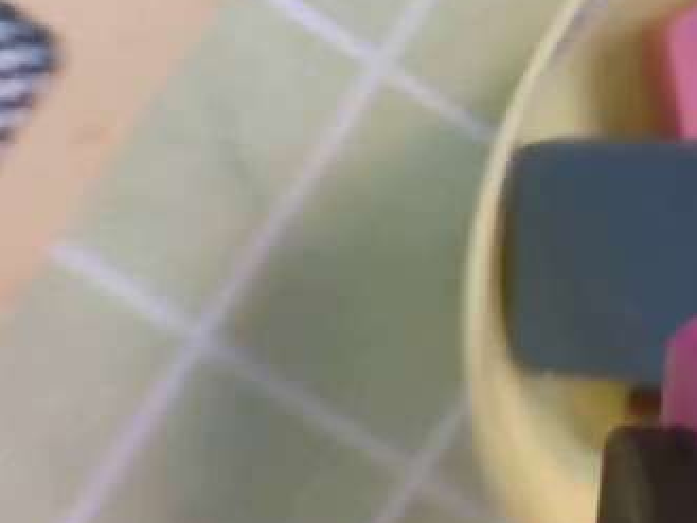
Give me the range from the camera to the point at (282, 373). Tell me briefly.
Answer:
I'd estimate 17.8 cm.
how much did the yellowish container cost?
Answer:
can't tell from the photo
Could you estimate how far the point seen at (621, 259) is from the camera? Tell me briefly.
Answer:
Its depth is about 15.8 cm.
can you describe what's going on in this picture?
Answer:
it's a blurry close-up of a green tiled surface with pale grout lines, with part of a yellowish round container on the right. inside the container there's a dark blue-grey item and some pink ones. on the left there's a peach-coloured area with a bit of something black and white striped at the edge.
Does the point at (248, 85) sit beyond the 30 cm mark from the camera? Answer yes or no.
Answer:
no
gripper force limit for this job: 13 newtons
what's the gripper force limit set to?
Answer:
13 newtons
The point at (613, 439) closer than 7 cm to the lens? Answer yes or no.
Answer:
no
